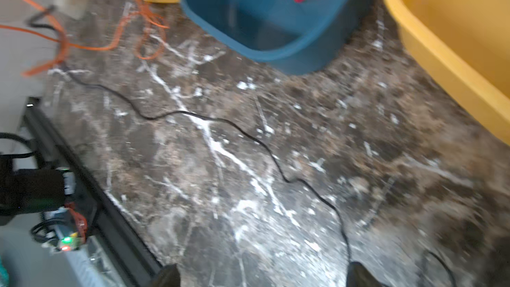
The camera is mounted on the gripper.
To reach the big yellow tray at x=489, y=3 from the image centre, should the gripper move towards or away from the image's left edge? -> Away from.
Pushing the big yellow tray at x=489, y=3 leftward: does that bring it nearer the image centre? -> Yes.
